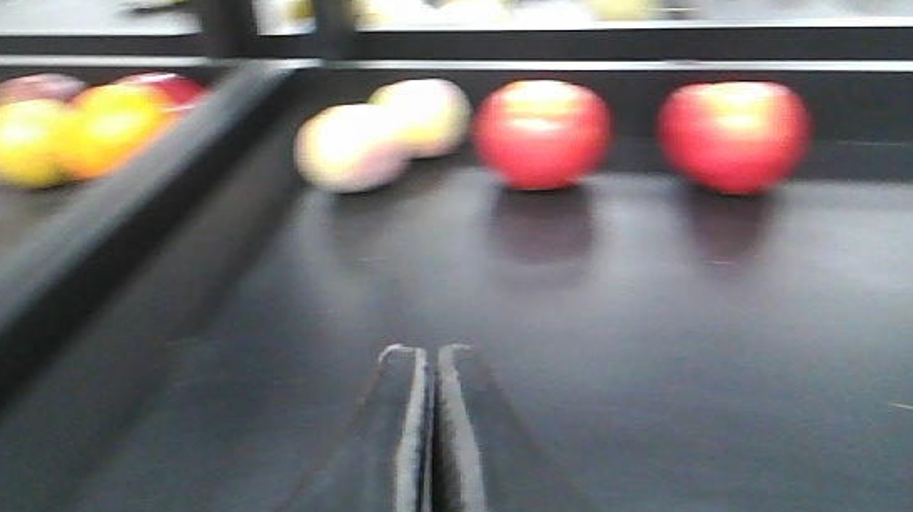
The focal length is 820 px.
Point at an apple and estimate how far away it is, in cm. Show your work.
Location: (736, 135)
Edges: (734, 82), (734, 194)
Size in pixels = 194 - 82 = 112 px
True size ≈ 9.3 cm
Distance from the camera = focal length · true size / size in pixels = 820 · 9.3 / 112 = 68.1 cm
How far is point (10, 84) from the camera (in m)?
0.860
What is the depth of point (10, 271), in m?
0.531
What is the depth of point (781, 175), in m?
0.685
